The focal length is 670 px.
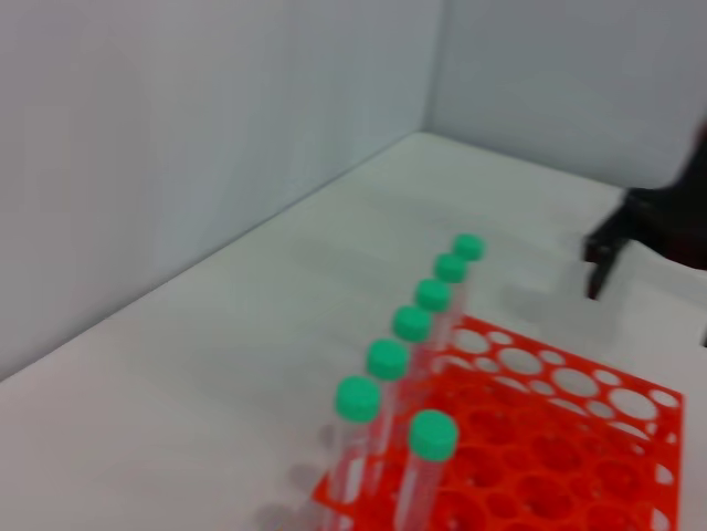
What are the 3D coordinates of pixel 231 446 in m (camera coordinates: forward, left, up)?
(0.422, 0.072, -0.111)

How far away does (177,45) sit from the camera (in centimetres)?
48.0

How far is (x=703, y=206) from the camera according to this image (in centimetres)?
45.0

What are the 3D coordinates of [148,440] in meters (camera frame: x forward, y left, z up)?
(0.417, 0.121, -0.106)

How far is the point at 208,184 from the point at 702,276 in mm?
515

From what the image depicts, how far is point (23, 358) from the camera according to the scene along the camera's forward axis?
1.523ft

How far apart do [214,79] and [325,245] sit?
195 mm

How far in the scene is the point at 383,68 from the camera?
2.595ft

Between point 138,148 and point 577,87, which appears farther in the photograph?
point 577,87

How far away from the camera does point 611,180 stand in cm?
89.9

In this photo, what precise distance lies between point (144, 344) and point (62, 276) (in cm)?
7.4

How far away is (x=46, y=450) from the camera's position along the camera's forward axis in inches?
15.72

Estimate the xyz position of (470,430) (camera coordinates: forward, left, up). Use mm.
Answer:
(390, -72, -94)

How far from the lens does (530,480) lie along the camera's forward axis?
1.200ft

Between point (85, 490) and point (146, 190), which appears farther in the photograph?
point (146, 190)

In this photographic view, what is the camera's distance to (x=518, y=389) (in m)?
0.43

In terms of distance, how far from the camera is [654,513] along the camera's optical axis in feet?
1.21

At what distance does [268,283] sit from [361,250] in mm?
113

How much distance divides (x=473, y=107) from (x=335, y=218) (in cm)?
34.8

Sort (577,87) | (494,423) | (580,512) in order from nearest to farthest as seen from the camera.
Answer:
(580,512) < (494,423) < (577,87)

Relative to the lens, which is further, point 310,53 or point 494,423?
point 310,53

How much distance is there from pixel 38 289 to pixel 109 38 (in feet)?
0.56

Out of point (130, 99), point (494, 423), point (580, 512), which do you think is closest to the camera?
point (580, 512)
